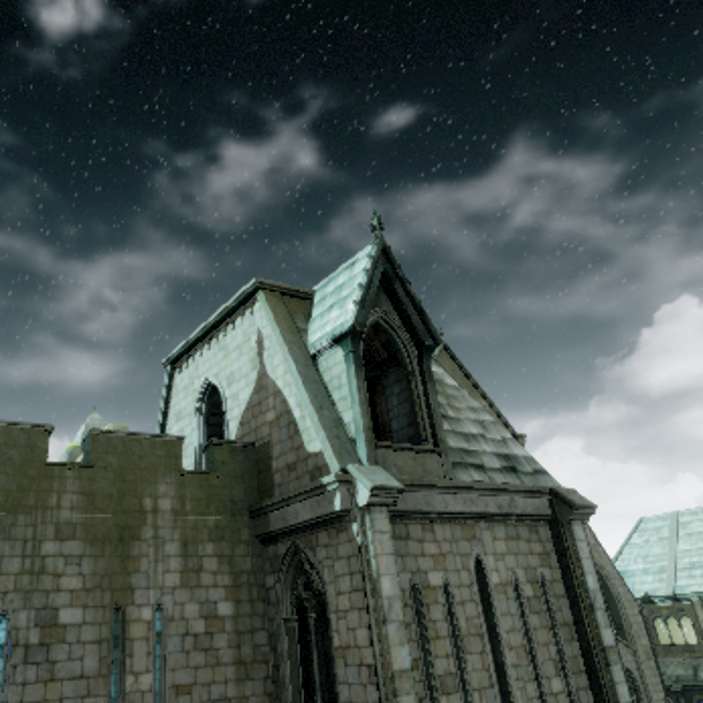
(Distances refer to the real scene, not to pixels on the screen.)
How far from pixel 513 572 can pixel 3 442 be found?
40.0ft

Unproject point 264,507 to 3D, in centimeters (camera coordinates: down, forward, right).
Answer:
(379, 1580, -221)

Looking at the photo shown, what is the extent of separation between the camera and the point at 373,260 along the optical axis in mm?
16828

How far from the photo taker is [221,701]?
14.2m

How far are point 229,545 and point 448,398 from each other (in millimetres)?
7435

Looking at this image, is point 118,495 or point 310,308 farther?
point 310,308

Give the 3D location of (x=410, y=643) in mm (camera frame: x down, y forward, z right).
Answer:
(5924, 13777, 1078)

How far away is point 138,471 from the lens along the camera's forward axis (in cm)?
1487

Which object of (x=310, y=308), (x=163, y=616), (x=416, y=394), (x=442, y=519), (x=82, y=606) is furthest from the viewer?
(x=310, y=308)

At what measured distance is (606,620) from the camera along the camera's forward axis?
674 inches

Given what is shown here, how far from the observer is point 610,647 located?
55.2ft

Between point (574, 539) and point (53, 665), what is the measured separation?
12608 millimetres

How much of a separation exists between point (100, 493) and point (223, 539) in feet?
10.7

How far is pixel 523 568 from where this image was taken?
16.8 metres

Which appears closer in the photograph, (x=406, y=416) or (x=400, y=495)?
(x=400, y=495)

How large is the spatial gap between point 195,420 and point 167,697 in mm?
8450

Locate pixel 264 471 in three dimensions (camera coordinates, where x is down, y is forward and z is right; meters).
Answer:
(3.07, 16.64, -2.33)

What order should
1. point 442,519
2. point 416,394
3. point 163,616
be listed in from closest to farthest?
point 163,616, point 442,519, point 416,394

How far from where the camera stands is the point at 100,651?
13.0 m

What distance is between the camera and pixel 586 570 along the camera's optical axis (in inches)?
685

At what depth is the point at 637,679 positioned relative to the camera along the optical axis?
42495 mm

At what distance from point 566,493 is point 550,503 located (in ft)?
1.60

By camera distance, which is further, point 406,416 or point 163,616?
point 406,416
